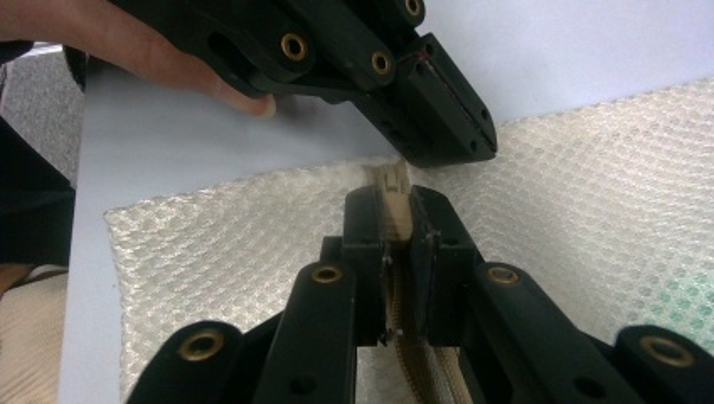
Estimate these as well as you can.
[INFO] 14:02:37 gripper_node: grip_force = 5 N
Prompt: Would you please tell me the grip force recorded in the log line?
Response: The recorded grip force is 5 N.

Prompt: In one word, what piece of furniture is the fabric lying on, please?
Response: Table

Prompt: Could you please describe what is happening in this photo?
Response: A black gripper at the bottom of the view is holding a beige zipper between its jaws, over a piece of pale, textured mesh fabric. Another black gripper reaches in from the top, with part of a person's hand next to it. The fabric is lying on a plain, light-coloured table.

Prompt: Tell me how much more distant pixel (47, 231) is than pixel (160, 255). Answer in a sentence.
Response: Pixel (47, 231) is 166 mm farther back.

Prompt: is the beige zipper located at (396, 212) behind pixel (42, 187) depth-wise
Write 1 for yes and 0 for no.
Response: 0

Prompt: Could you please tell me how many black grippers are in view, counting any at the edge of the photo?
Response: Two grippers

